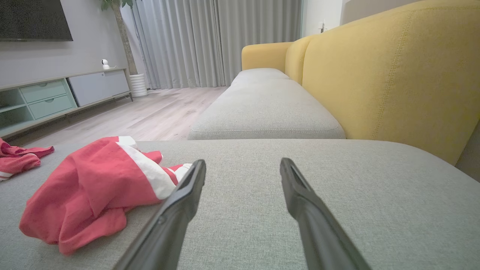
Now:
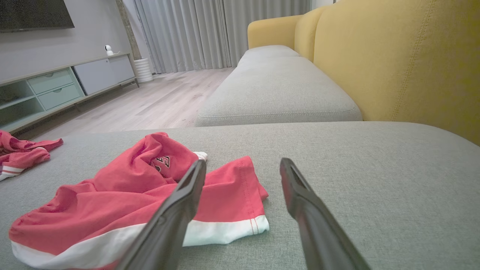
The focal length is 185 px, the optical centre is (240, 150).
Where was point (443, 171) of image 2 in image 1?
[414, 183]
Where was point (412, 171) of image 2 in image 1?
[386, 183]
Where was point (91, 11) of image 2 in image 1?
[91, 26]
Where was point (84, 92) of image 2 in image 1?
[76, 104]
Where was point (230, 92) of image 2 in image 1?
[222, 109]
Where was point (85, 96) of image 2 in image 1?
[77, 107]
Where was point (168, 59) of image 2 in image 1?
[163, 75]
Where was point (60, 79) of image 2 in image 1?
[54, 89]
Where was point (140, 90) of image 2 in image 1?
[133, 104]
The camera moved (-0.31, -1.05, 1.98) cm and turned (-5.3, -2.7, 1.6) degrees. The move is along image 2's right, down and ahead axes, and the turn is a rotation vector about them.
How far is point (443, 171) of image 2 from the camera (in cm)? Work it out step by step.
Same point in image 1: (414, 183)
Lens distortion: too large to triangulate
Estimated depth ~ 24.3 cm
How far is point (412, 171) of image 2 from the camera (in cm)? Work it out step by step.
Same point in image 1: (386, 183)
Lens distortion: too large to triangulate
Estimated depth ~ 24.7 cm
